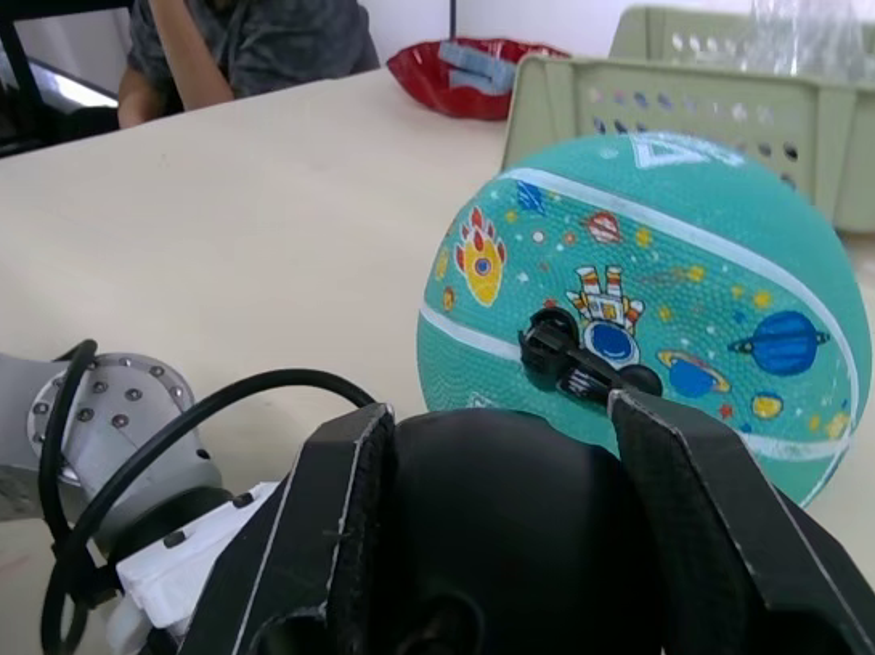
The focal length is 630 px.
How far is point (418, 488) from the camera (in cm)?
8.1
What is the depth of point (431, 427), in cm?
9.1
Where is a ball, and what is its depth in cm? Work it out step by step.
Location: (647, 305)
Edges: (440, 242), (872, 353)
Size in pixels = sqrt((872 - 440)^2 + (353 - 242)^2) = 446 px
True size ≈ 16.0 cm
Distance from the camera = focal length * true size / size in pixels = 630 * 16.0 / 446 = 22.6 cm
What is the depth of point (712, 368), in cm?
20.0
